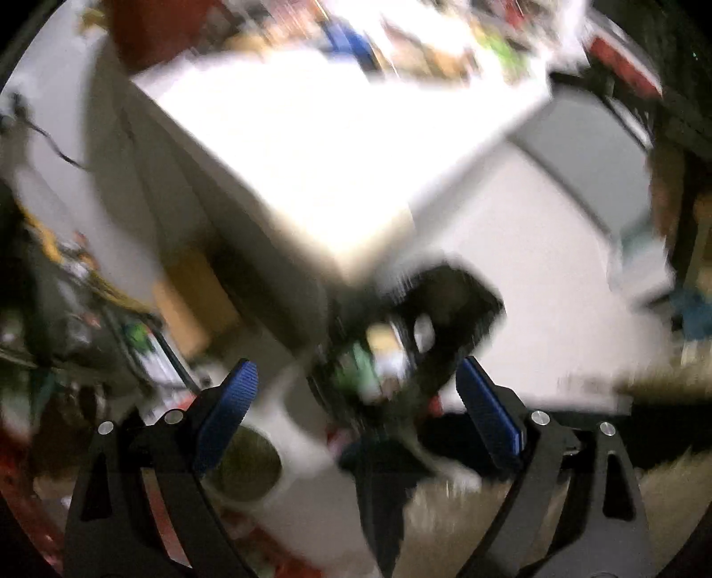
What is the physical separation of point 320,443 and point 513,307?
0.903 m

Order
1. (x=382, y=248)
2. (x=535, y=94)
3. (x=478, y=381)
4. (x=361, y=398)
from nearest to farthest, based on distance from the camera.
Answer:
(x=478, y=381) < (x=382, y=248) < (x=535, y=94) < (x=361, y=398)

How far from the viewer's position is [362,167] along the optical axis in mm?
153

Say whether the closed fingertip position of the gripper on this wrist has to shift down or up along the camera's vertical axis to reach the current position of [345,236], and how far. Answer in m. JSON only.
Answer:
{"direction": "up", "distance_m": 0.059}

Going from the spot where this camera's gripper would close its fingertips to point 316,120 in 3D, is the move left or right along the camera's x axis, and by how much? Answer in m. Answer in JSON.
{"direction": "left", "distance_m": 0.029}

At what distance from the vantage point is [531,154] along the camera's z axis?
1.310 meters

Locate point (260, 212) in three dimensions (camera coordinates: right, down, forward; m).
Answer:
(-0.058, -0.046, 0.153)

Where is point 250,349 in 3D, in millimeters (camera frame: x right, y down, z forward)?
(-353, 197, 850)

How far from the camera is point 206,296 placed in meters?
0.653

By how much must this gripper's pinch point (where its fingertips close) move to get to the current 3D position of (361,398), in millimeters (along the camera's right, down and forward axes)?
(13, 285, 639)

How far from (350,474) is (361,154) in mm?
837

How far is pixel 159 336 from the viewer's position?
72.1cm

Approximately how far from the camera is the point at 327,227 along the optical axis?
125mm

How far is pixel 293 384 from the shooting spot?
0.824 meters

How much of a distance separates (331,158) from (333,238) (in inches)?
2.52

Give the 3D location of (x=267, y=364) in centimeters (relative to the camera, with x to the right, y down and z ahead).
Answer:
(-29.2, 24.3, 83.8)

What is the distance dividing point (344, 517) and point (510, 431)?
0.933 meters

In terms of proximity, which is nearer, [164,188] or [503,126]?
[503,126]

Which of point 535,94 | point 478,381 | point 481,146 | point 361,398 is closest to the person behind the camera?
point 478,381

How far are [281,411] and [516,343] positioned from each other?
0.910 metres

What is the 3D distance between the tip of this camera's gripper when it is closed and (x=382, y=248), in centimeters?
5.6

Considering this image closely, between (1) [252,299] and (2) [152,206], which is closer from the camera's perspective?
(2) [152,206]

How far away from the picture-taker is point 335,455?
736 millimetres

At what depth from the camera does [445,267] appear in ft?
1.978

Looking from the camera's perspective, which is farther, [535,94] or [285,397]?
[285,397]

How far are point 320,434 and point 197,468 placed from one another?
32.47 inches

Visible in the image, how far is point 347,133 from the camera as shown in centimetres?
16.4
